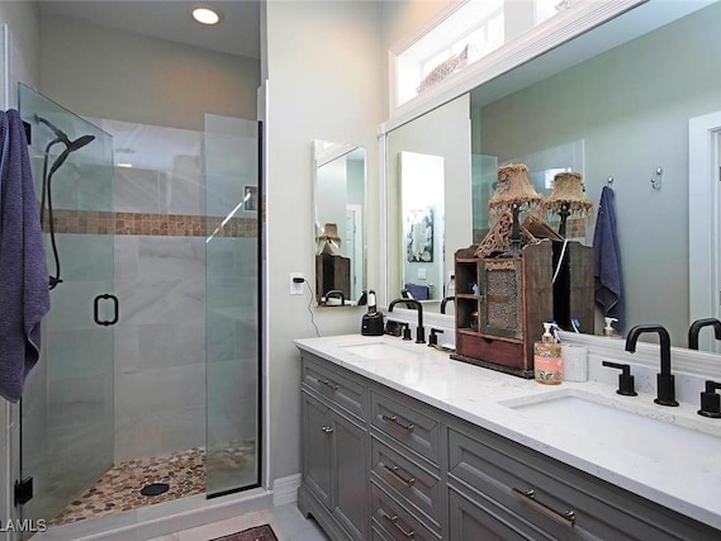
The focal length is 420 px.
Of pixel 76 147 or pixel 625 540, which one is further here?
pixel 76 147

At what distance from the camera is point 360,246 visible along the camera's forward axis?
107 inches

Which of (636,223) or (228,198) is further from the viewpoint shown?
(228,198)

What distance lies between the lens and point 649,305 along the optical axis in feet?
4.62

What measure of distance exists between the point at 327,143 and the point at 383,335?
1220mm

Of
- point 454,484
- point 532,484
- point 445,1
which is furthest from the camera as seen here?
point 445,1

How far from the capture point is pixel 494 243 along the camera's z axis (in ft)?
5.86

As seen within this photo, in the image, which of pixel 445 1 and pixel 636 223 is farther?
pixel 445 1

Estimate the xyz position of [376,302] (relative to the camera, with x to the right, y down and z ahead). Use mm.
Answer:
(108, 208, 2776)

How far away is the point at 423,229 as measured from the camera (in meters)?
2.49

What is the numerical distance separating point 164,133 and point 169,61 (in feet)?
1.90

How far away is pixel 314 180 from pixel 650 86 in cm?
170

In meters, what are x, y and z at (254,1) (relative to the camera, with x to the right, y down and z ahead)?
(-0.68, -1.70, 2.69)

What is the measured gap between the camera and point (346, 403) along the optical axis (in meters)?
1.90

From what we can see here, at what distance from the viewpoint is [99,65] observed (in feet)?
9.70

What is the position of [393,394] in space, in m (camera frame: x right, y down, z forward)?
(0.12, 0.46, 1.57)

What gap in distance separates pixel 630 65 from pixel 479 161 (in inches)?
30.0

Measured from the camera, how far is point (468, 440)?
47.7 inches

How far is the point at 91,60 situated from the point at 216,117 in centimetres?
129

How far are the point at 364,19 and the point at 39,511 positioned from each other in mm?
3342

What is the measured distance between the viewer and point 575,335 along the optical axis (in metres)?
1.59

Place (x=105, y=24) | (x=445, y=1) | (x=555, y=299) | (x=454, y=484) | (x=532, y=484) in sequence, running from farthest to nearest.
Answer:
1. (x=105, y=24)
2. (x=445, y=1)
3. (x=555, y=299)
4. (x=454, y=484)
5. (x=532, y=484)

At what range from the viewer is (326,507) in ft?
6.84
